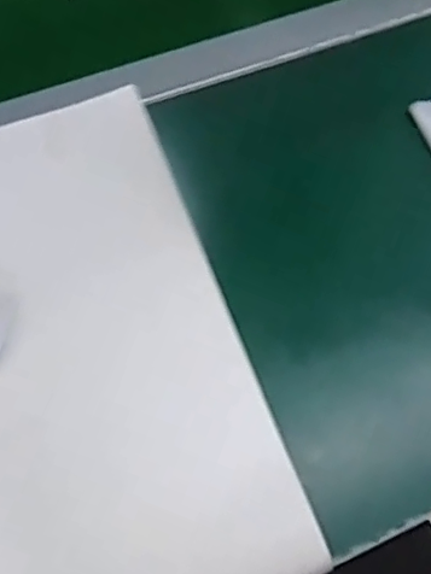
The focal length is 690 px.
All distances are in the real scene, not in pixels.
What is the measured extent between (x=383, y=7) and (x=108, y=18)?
0.785 feet

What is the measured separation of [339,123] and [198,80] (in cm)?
11.6

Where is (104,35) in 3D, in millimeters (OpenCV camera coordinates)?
(-98, -223, 596)

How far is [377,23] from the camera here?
0.560 meters

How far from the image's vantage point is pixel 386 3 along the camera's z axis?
22.43 inches

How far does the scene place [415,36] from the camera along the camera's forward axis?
0.562 m

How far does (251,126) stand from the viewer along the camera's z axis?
20.33 inches

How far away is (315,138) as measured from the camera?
1.697ft

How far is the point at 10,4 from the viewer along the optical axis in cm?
55.1

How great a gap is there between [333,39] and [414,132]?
0.105 m

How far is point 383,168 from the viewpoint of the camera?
0.518m

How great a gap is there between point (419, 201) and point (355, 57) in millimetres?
133

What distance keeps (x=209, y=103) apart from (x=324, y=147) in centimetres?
9.5

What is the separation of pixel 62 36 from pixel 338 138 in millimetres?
254

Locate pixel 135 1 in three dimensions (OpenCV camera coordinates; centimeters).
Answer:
(-7.1, -25.7, 60.0)

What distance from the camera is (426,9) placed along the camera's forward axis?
0.568 metres

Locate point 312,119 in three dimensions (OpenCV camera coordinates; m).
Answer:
(0.075, -0.129, 0.519)

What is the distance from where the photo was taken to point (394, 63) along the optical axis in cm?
54.8
